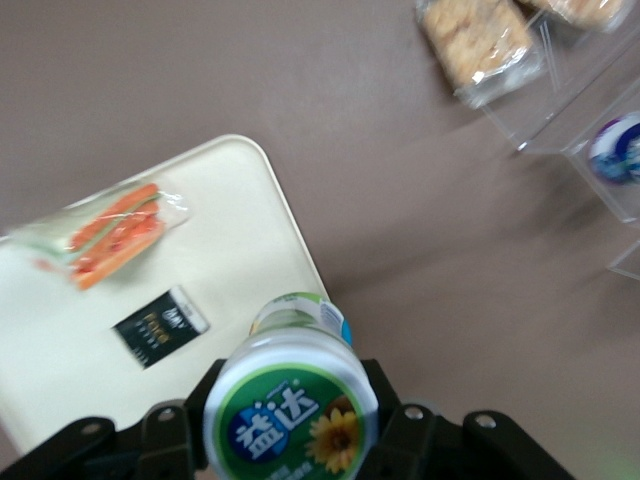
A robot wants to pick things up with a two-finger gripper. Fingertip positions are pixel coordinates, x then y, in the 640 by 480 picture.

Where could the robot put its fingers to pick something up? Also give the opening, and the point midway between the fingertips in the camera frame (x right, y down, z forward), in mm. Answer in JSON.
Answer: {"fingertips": [[141, 298], [184, 350]], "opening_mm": 69, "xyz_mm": [-167, 87, 396]}

